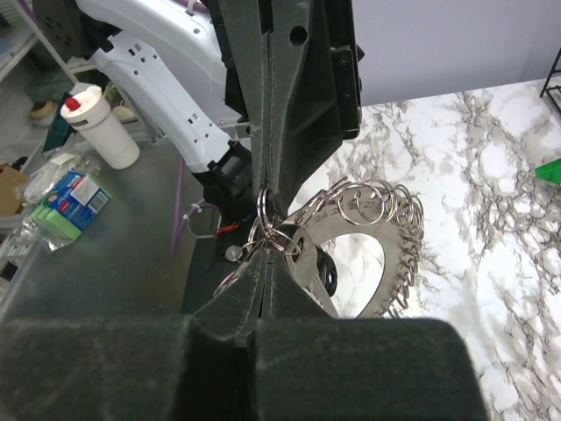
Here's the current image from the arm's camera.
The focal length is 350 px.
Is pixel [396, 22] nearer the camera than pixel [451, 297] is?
No.

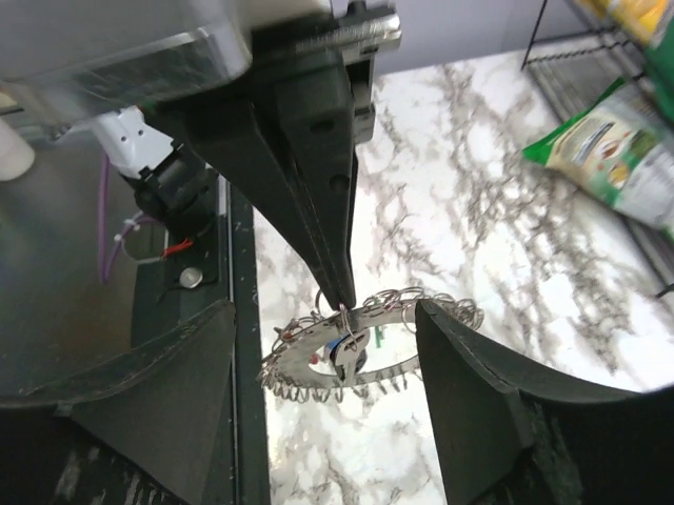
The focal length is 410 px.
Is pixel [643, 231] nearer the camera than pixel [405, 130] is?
Yes.

